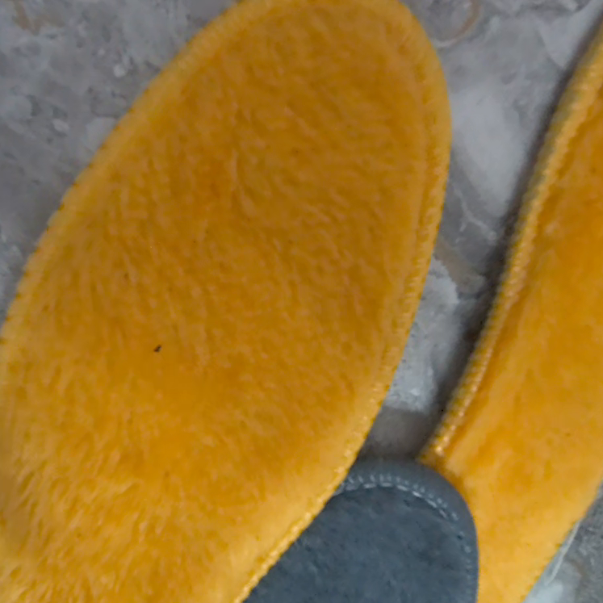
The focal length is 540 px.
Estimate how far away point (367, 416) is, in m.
0.123
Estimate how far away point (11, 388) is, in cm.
10.7
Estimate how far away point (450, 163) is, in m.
0.121
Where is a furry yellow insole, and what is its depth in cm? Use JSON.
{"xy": [218, 295], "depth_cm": 10.9}
